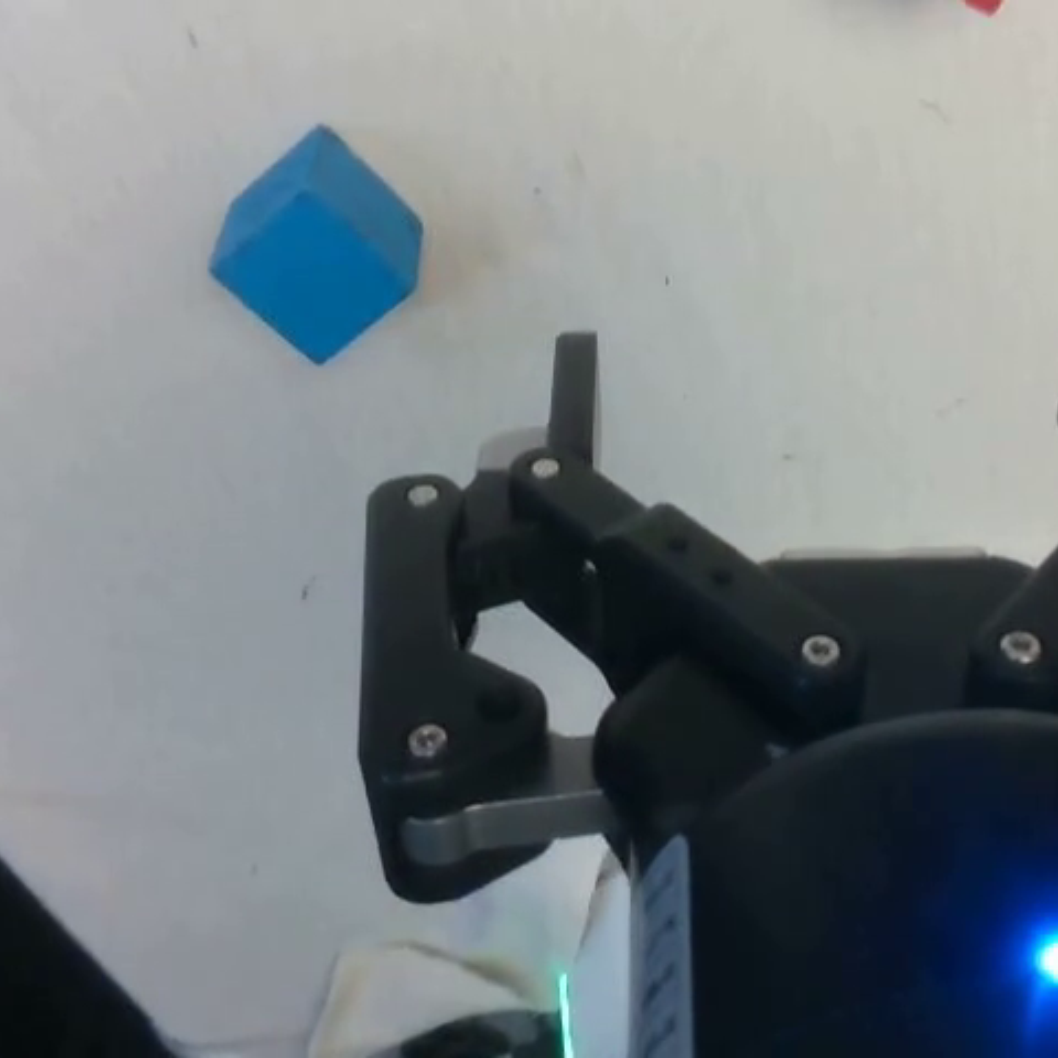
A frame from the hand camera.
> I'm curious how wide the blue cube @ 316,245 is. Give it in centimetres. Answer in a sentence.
The physical width of the blue cube @ 316,245 comes out to 6.6 centimetres.
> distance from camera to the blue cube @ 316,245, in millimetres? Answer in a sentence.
In this image, the depth of the blue cube @ 316,245 is roughly 450 millimetres.
